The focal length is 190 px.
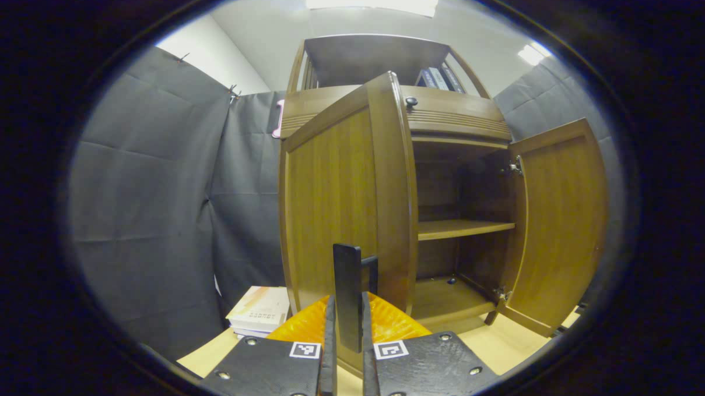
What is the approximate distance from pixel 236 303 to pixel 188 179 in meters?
0.905

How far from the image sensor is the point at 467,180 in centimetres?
64.1

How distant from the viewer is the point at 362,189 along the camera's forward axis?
225 millimetres

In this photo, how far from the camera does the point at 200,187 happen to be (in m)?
0.802

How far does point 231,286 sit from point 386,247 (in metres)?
1.166

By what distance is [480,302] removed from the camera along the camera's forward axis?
0.420m

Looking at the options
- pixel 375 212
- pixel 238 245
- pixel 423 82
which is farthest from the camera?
pixel 238 245

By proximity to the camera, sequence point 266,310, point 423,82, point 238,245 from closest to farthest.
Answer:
point 266,310 < point 423,82 < point 238,245

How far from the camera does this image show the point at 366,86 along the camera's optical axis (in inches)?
8.59

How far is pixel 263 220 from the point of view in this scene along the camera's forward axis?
0.972 metres

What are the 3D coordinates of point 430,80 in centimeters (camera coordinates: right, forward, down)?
(35.0, 61.5, -59.4)

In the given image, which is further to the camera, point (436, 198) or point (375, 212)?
point (436, 198)

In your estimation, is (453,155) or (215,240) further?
(215,240)

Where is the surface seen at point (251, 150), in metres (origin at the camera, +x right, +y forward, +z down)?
(-0.651, 1.046, -0.357)

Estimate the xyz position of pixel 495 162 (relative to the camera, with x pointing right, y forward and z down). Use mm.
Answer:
(462, 460, -136)

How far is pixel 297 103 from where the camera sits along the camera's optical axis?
1.410 ft

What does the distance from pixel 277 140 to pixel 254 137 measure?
0.169m

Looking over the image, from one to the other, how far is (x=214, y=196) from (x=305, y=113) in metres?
0.892

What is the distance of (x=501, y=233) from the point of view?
0.451 m

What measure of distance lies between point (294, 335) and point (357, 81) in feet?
3.871

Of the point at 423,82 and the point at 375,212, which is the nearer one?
the point at 375,212

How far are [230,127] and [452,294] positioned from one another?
5.467 ft

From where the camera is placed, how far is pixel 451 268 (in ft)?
2.286
